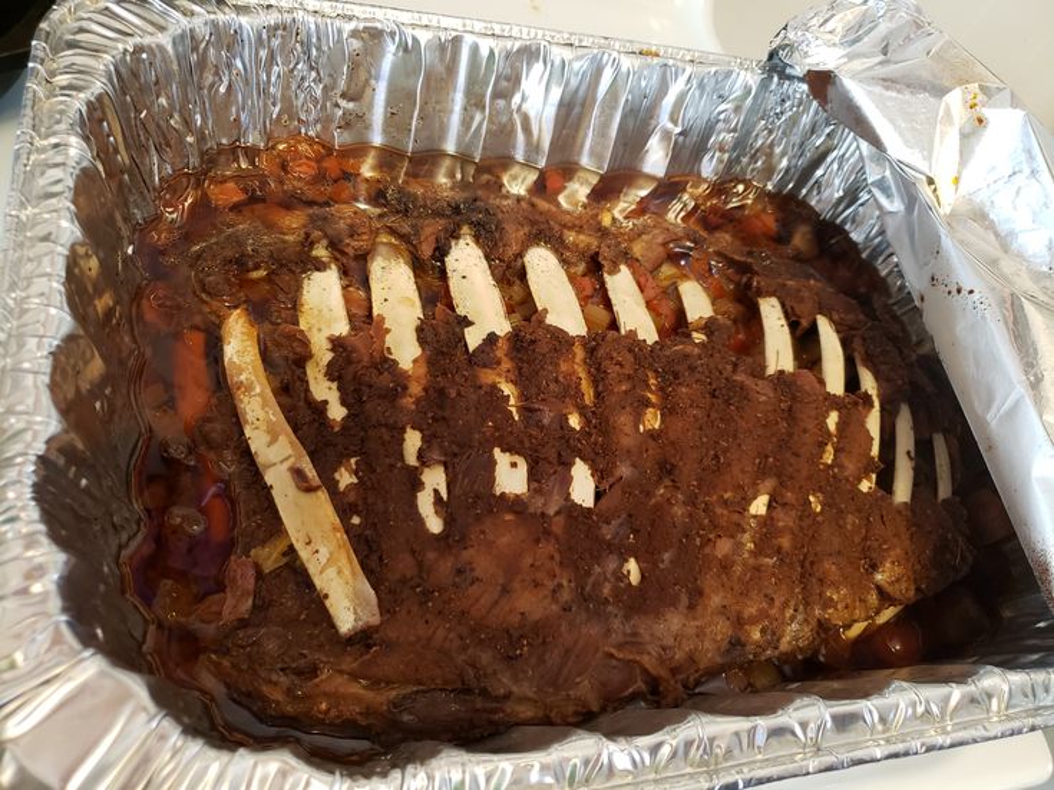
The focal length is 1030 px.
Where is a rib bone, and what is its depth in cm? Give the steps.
Location: (294, 485)
Edges: (225, 321), (360, 628)
Span in pixels = √((360 − 225)² + (628 − 321)²) = 335 px
True span ≈ 15.4 cm
Distance from the camera = focal length × true span / span in pixels = 1030 × 15.4 / 335 = 47.3 cm
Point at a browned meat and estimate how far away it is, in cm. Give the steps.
Location: (535, 549)
Edges: (145, 475), (954, 503)
Span in pixels = √((954 − 145)² + (503 − 475)²) = 809 px
True span ≈ 39.9 cm
Distance from the camera = focal length × true span / span in pixels = 1030 × 39.9 / 809 = 50.8 cm
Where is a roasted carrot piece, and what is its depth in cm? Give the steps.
Location: (191, 377)
Edges: (190, 330), (190, 433)
Span in pixels = 433 − 330 = 103 px
True span ≈ 5.2 cm
Distance from the camera = focal length × true span / span in pixels = 1030 × 5.2 / 103 = 52.0 cm
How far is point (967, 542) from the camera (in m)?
0.560
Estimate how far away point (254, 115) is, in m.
0.602
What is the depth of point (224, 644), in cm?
45.7
